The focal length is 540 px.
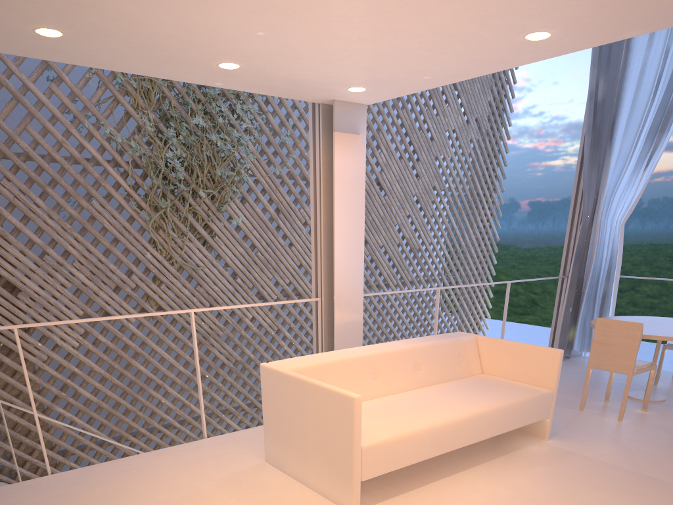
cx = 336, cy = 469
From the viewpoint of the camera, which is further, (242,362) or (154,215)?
(242,362)

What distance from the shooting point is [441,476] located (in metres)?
1.79

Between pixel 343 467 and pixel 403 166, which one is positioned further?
pixel 403 166

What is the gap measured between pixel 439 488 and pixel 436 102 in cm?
410

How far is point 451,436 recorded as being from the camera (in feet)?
5.61

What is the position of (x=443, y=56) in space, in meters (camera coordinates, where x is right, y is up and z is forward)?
(0.28, 1.09, 1.43)

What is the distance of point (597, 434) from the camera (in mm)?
2155

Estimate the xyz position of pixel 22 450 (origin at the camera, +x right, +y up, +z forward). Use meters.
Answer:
(-1.77, 0.11, 3.04)

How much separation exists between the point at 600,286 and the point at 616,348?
3.82 feet

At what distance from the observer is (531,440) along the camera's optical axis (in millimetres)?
2095

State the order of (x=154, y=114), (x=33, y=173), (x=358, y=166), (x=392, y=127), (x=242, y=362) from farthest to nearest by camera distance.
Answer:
(x=392, y=127) → (x=242, y=362) → (x=154, y=114) → (x=33, y=173) → (x=358, y=166)

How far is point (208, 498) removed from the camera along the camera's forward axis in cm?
164

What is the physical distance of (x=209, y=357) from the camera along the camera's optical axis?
5.13 m

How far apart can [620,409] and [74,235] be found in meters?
2.83

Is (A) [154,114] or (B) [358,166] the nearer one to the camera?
(B) [358,166]

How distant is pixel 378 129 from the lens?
4.15 m

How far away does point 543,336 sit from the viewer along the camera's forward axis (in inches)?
466

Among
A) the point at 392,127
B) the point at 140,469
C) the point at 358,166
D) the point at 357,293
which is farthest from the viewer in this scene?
the point at 392,127

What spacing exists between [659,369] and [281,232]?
3680mm

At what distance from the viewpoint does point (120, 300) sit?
10.2 ft

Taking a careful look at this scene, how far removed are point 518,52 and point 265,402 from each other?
1180 mm

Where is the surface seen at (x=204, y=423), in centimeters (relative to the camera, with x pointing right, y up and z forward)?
(-51, 18, 210)

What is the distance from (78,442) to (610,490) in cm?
287
